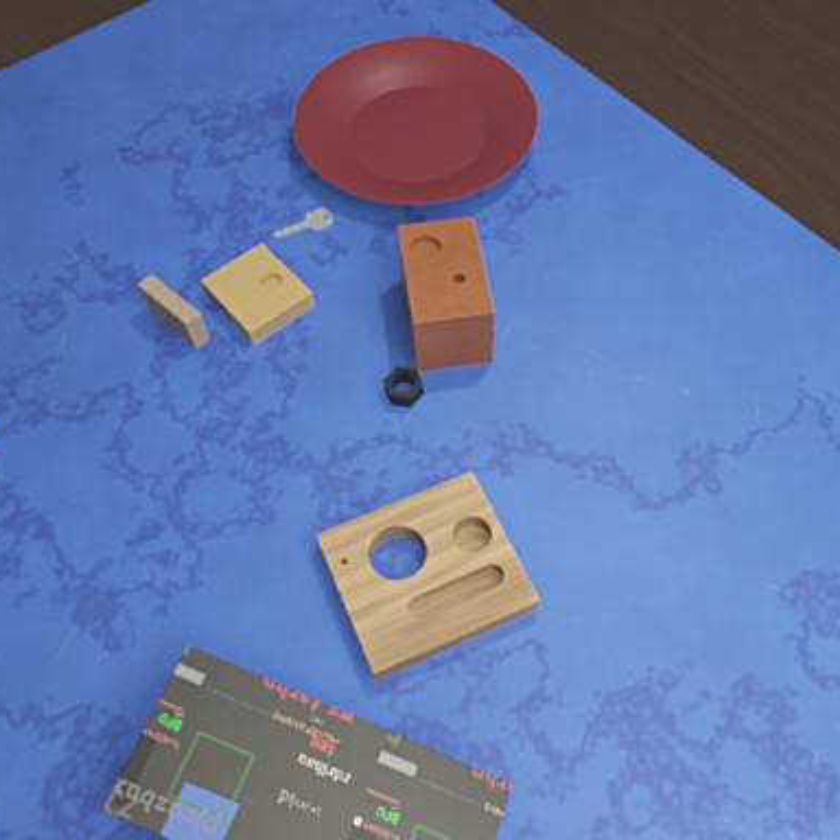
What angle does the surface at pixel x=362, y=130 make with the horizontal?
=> 0°
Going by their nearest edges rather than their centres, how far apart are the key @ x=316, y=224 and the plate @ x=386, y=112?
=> 23 mm
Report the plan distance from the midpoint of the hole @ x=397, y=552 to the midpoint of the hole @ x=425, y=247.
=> 222 mm
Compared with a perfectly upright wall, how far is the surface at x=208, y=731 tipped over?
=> 75°
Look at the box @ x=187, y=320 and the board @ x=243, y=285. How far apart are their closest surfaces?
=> 22 mm
